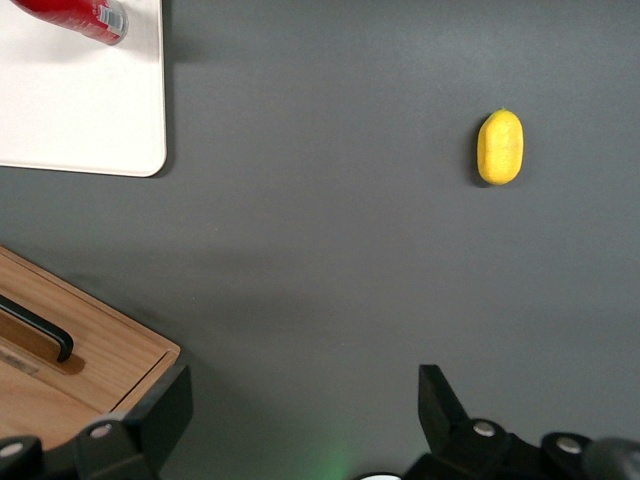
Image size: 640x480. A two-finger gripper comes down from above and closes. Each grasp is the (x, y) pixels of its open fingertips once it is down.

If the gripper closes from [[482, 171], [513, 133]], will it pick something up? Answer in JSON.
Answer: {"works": false, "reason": "too_narrow"}

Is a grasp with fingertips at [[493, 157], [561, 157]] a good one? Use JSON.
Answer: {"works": false, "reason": "finger_hits_object"}

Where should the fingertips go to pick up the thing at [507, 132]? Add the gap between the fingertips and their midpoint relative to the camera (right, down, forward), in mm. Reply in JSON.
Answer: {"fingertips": [[461, 149], [530, 145]], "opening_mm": 82, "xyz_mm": [207, -112, 463]}

